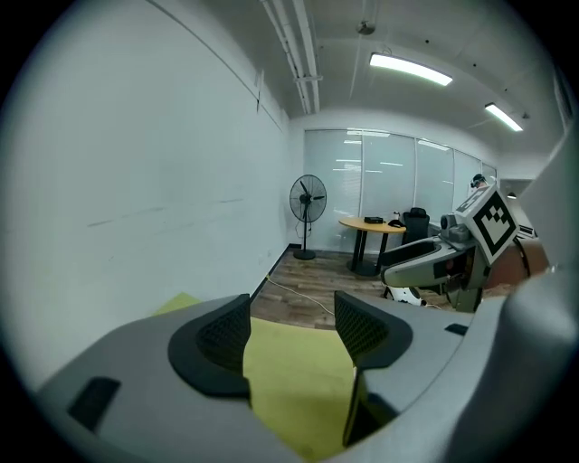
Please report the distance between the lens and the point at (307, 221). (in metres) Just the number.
2.28
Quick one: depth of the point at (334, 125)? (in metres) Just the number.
2.06
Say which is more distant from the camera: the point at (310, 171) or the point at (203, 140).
point at (310, 171)
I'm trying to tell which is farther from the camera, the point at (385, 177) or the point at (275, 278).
point at (385, 177)
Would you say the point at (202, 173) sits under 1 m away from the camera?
Yes
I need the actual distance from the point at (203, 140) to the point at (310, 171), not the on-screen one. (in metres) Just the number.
2.03
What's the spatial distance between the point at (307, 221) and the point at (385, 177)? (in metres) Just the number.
1.66
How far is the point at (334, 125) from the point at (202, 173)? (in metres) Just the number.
2.47
